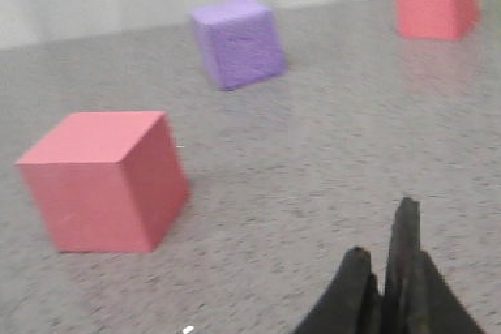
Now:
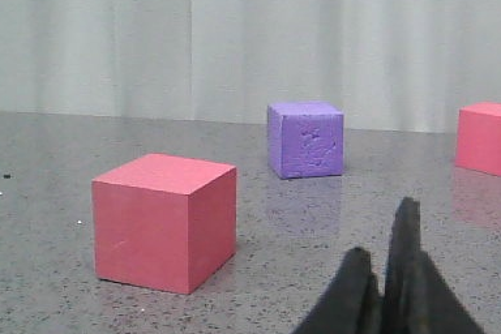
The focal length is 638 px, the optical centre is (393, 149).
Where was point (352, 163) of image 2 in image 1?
[293, 55]
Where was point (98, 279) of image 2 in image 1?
[58, 253]
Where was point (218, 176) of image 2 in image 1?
[147, 130]
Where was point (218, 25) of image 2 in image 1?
out of view
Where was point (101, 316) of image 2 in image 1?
[69, 293]
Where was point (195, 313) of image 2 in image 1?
[161, 272]
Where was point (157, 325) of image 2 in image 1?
[126, 293]
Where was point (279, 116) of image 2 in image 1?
[204, 26]
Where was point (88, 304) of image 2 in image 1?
[54, 283]
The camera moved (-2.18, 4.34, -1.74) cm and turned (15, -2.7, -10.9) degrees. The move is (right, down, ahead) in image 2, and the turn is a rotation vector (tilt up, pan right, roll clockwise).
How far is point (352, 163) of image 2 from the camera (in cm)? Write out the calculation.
In image 1: (293, 55)
Lens distortion: small
With the camera's turn undone = (293, 55) rotated by (-15, 2.7, 10.9) degrees = (328, 208)
Shift in y = 208 - 163 = 45 px
Pixels from centre = 208 - 149 = 59 px
Depth = (focal length * move down - pixels from centre * move ahead) / shift = (638 * 4.34 - 59 * (-1.74)) / 45 = (2768.92 - (-102.66)) / 45 = 2871.58 / 45 = 63.8 cm
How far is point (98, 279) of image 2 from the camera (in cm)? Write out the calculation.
In image 1: (58, 253)
Lens distortion: small
With the camera's turn undone = (58, 253) rotated by (-15, 2.7, 10.9) degrees = (45, 362)
Shift in y = 362 - 279 = 83 px
Pixels from centre = 362 - 149 = 213 px
Depth = (focal length * move down - pixels from centre * move ahead) / shift = (638 * 4.34 - 213 * (-1.74)) / 83 = (2768.92 - (-370.62)) / 83 = 3139.54 / 83 = 37.8 cm
